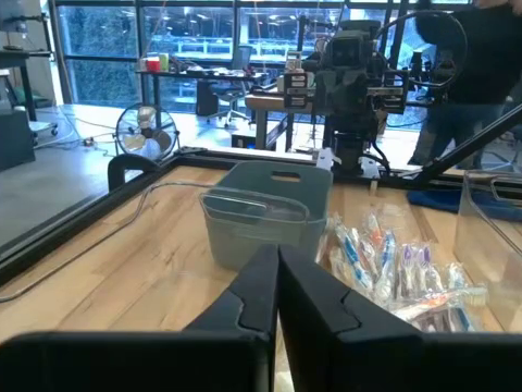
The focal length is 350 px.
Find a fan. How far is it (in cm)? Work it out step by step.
Position in the image: (146, 139)
Edges: (118, 123), (177, 139)
Span in the image = √((177 - 118)² + (139 - 123)²) = 61 px
True span ≈ 62.8 cm
Distance = focal length × true span / span in the image = 350 × 62.8 / 61 = 360.3 cm
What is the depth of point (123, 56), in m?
4.69
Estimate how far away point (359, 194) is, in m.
0.66
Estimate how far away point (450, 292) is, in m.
0.37
